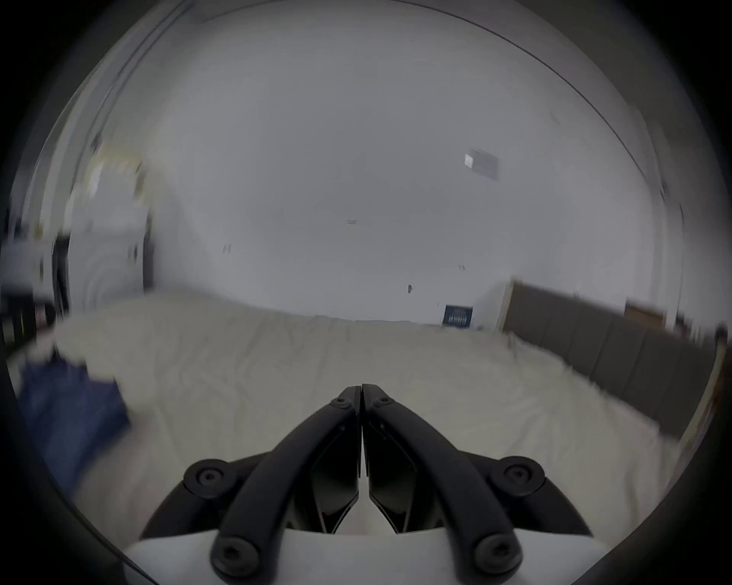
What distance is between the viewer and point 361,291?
1089 millimetres

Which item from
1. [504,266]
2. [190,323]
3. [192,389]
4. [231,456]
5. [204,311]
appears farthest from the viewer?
[504,266]

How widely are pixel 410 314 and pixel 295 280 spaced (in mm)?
620

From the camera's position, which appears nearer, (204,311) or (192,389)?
(192,389)

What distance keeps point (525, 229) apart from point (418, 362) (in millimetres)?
1129

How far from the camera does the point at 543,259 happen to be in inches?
44.82

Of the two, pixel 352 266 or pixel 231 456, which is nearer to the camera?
pixel 231 456

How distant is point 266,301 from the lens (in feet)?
3.487

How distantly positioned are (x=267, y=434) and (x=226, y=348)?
407 mm

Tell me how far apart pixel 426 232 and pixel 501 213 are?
1.684 feet

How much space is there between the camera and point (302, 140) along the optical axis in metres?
0.914

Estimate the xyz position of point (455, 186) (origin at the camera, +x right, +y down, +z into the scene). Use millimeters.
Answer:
(480, -573, 1017)

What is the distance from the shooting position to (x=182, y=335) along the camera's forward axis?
61.1cm

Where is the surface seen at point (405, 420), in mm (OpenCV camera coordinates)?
(15, 47, 71)

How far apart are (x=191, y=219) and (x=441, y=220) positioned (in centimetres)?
140.3

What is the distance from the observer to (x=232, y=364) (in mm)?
524

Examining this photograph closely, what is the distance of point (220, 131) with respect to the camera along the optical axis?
84.5 centimetres

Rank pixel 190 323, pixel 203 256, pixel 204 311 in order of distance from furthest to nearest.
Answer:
pixel 203 256 → pixel 204 311 → pixel 190 323

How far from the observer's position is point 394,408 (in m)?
0.080

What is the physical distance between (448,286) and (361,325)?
520 mm

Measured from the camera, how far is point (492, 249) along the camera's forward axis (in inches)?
43.22

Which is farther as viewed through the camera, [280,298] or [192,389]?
[280,298]

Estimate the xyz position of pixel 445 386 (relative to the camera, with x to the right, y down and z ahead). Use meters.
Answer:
(0.209, 0.247, 0.518)
